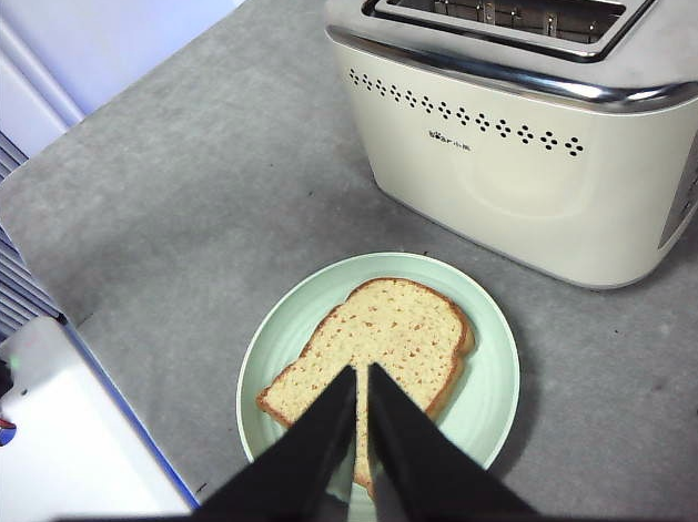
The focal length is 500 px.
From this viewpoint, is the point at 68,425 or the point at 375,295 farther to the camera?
the point at 68,425

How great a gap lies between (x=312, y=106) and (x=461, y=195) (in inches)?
11.55

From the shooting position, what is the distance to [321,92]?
602 millimetres

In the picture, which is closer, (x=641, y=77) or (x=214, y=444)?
(x=641, y=77)

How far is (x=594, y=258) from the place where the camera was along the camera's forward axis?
0.320 metres

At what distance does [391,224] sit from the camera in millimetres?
455

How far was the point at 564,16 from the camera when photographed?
29.2 centimetres

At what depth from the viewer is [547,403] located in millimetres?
327

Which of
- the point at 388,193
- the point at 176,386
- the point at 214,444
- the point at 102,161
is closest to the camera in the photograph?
the point at 214,444

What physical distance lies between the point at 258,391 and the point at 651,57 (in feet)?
1.047

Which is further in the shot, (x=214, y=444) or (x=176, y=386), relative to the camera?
(x=176, y=386)

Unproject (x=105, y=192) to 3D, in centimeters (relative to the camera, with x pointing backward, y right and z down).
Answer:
(-60.4, -28.9, -8.2)

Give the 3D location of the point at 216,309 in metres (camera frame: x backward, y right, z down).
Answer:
(-0.454, -0.119, 0.044)

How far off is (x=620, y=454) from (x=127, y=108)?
2.325 ft

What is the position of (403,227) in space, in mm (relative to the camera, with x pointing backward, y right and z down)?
(-450, 49, -30)

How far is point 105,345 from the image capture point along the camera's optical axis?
464mm

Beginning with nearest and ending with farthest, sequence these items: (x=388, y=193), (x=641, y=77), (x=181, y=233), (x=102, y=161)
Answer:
(x=641, y=77)
(x=388, y=193)
(x=181, y=233)
(x=102, y=161)

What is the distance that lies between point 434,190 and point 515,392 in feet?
0.524

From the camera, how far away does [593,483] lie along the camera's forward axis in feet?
0.964

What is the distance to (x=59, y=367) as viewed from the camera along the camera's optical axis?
0.469 m

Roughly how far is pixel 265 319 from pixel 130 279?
191 mm

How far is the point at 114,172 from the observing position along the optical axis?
623 millimetres

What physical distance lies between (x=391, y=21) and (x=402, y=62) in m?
0.030
